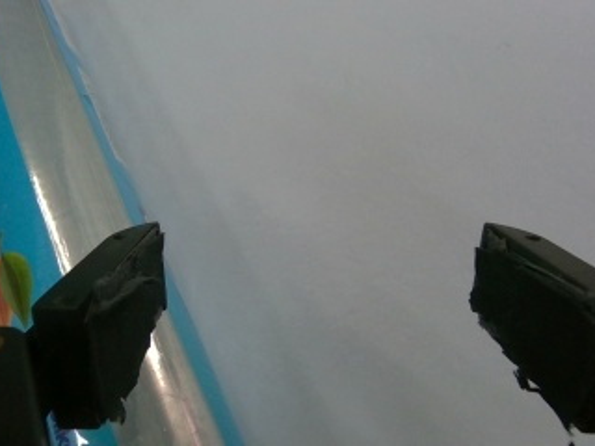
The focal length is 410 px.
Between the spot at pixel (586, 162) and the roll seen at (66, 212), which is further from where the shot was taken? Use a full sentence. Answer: As for the roll seen at (66, 212) and the spot at pixel (586, 162), the farther away is the spot at pixel (586, 162).
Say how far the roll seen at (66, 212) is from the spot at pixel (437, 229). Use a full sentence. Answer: The roll seen at (66, 212) and the spot at pixel (437, 229) sit about 154 mm from each other.
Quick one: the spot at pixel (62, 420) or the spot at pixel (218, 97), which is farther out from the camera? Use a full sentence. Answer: When the spot at pixel (218, 97) and the spot at pixel (62, 420) are compared by camera distance, the farther is the spot at pixel (218, 97).
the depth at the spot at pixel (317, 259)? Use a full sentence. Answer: The spot at pixel (317, 259) sits 185 mm from the camera.
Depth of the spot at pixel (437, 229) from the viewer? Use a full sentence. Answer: In this image, the depth of the spot at pixel (437, 229) is roughly 190 mm.
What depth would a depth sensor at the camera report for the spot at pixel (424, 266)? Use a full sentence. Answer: The distance from the camera to the spot at pixel (424, 266) is 183 mm.
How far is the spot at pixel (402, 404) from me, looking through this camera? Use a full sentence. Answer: The estimated depth of the spot at pixel (402, 404) from the camera is 160 mm.
